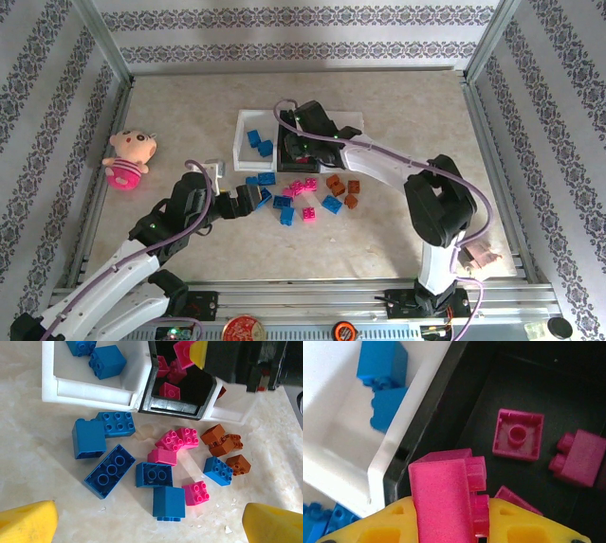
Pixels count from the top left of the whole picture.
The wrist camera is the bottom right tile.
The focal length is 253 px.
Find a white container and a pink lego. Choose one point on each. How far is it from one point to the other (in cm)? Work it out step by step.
White container: at (306, 372), depth ≈ 19.7 cm
Pink lego: at (443, 509), depth ≈ 7.9 cm
Gap across the image ≈ 12.8 cm
Depth gap = 19.7 - 7.9 = 11.8 cm
Straight-line distance = √(gap across the image² + depth gap²) = √(12.8² + 11.8²) = 17.4 cm
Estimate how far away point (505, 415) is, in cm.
18.4
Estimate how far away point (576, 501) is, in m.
0.178
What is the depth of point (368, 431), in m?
0.231
